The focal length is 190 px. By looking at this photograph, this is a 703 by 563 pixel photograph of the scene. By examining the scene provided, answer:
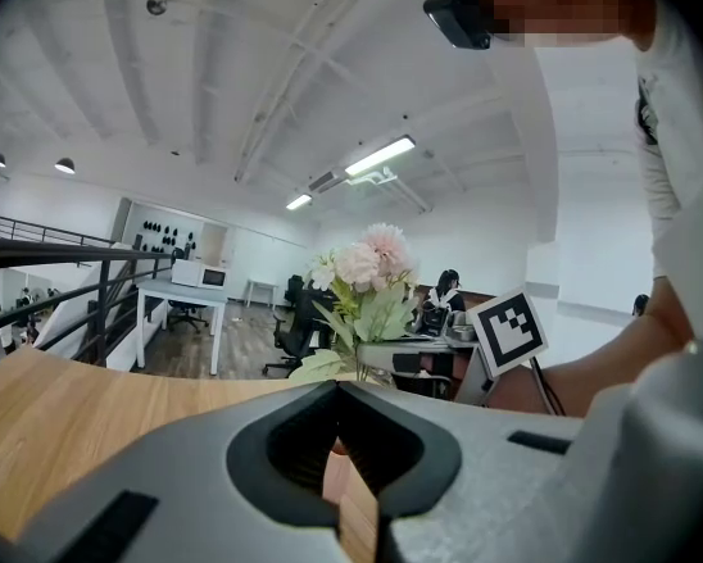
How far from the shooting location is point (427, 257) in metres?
3.183

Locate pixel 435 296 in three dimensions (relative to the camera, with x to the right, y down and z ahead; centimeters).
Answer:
(68.8, 12.2, 153.7)

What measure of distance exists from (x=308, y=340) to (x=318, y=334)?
4.52 inches

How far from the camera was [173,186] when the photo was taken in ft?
11.738

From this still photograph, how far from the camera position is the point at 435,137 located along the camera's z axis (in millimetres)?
2139

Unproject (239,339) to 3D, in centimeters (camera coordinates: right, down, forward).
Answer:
(-158.2, 81.9, 240.9)

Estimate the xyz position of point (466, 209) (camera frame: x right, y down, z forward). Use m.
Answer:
(1.818, -1.133, 2.787)

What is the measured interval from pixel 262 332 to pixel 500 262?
372.5 cm

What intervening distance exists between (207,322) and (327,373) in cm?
315.0

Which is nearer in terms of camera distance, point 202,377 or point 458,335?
point 458,335

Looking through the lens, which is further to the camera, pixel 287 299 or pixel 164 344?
pixel 287 299

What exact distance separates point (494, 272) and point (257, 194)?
5.646 m

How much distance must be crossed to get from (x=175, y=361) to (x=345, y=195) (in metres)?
4.124

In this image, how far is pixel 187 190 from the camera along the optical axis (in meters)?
3.821

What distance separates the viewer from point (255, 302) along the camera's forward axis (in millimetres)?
4864

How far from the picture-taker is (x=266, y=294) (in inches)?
196.48

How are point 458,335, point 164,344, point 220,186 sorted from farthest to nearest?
1. point 220,186
2. point 164,344
3. point 458,335

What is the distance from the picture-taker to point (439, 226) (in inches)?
122.27

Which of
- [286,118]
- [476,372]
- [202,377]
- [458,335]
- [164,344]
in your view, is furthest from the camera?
[286,118]

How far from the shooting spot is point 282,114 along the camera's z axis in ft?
7.258

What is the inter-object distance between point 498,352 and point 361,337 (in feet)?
0.460

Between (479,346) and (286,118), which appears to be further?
(286,118)

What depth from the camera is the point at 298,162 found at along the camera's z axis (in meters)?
3.484
